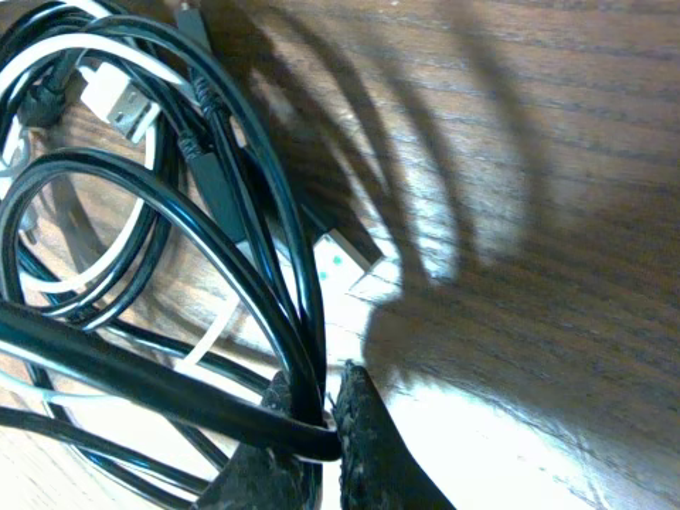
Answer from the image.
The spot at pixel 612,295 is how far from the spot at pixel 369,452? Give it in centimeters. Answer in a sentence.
The segment joining the spot at pixel 369,452 and the spot at pixel 612,295 has a length of 5.2 cm.
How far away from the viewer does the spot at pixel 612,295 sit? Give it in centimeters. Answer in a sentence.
From where the picture was taken, the spot at pixel 612,295 is about 8.4 cm away.
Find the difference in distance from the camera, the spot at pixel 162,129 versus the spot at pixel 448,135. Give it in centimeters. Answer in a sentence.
The spot at pixel 162,129 is farther from the camera than the spot at pixel 448,135 by 2.3 cm.
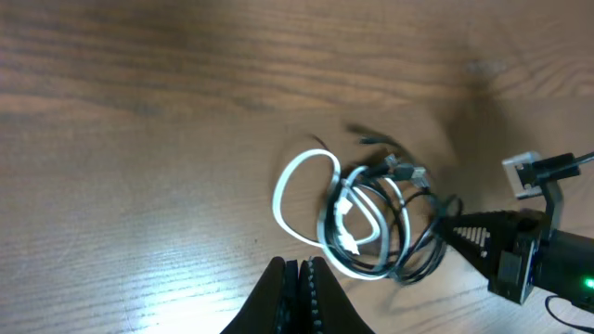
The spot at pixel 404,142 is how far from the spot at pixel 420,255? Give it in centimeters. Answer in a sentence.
The segment joining the spot at pixel 420,255 and the spot at pixel 404,142 has a length of 13.6 cm.
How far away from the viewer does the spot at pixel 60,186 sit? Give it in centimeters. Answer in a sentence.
From where the picture was taken, the spot at pixel 60,186 is about 21.4 cm away.
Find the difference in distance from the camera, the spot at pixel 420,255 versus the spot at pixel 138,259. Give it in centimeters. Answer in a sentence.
The spot at pixel 420,255 is farther from the camera than the spot at pixel 138,259 by 12.2 cm.
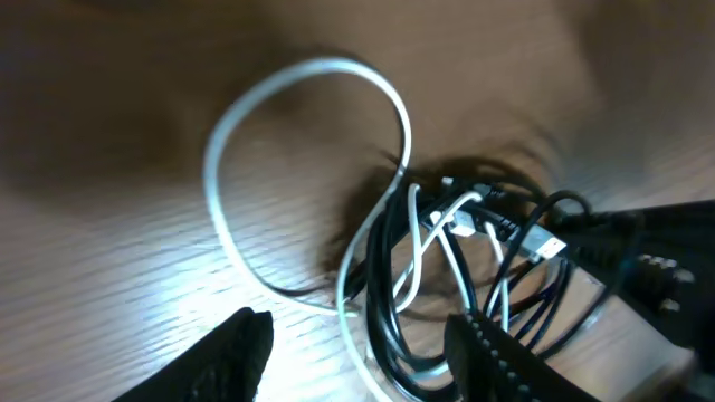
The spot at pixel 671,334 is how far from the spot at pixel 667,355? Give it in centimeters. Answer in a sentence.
The segment joining the spot at pixel 667,355 and the spot at pixel 671,334 has a length of 22.4 cm.
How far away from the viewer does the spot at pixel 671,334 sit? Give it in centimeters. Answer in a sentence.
From where the picture was taken, the spot at pixel 671,334 is about 17.6 cm away.
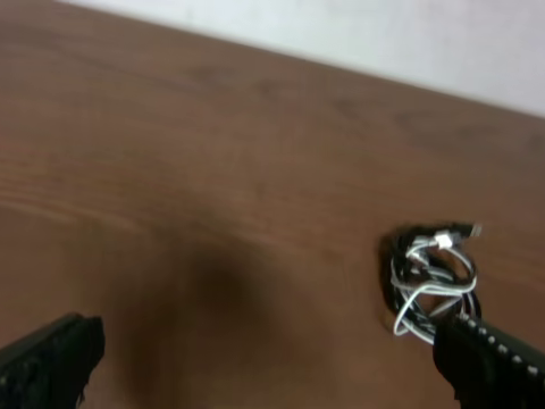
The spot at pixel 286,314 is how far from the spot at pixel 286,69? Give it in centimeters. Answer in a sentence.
The segment joining the spot at pixel 286,69 and the spot at pixel 286,314 has a length of 35.8 cm.
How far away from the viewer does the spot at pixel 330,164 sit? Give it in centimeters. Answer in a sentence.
From where the picture was taken, the spot at pixel 330,164 is about 43.8 cm away.
